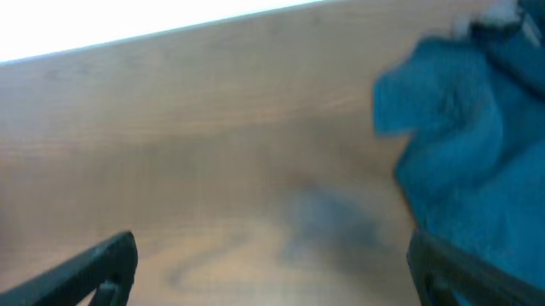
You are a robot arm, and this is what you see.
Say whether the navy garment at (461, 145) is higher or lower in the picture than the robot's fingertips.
higher
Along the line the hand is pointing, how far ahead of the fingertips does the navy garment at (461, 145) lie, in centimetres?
approx. 22.3 centimetres
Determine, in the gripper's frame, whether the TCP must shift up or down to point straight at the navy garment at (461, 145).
down
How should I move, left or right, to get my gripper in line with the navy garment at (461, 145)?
right
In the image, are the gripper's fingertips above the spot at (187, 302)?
yes
